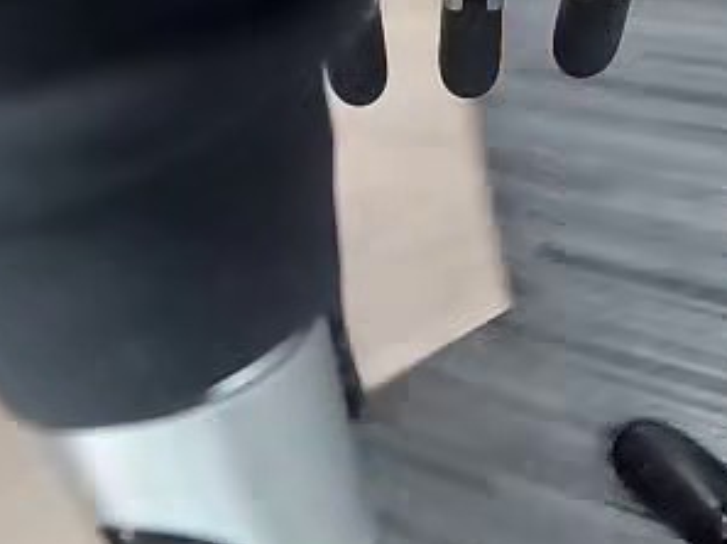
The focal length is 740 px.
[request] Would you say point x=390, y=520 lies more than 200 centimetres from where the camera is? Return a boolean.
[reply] False
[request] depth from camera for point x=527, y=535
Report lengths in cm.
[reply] 66.1 centimetres or so.
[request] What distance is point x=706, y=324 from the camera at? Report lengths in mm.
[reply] It's about 573 millimetres away.
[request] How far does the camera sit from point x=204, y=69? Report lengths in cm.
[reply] About 4.4 centimetres.
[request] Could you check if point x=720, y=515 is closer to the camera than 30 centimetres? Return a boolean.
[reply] False
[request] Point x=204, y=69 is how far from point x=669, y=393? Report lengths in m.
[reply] ~0.615 metres
